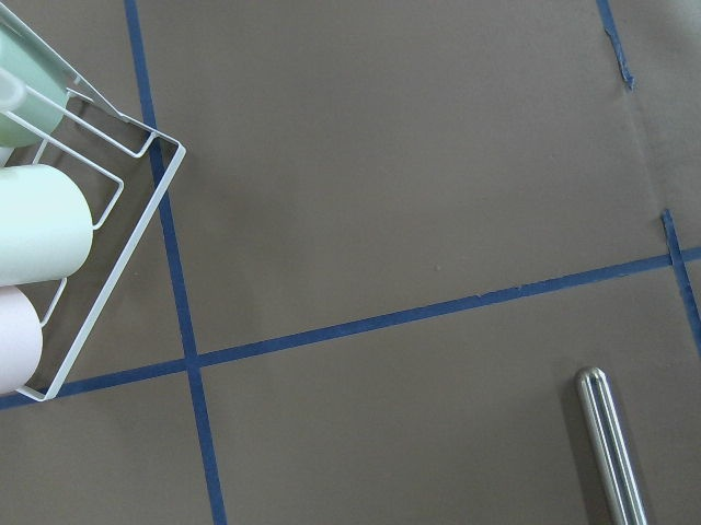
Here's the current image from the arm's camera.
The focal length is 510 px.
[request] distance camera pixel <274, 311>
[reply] 40.7 cm
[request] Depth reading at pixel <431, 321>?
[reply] 40.6 cm
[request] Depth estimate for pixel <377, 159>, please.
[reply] 42.1 cm
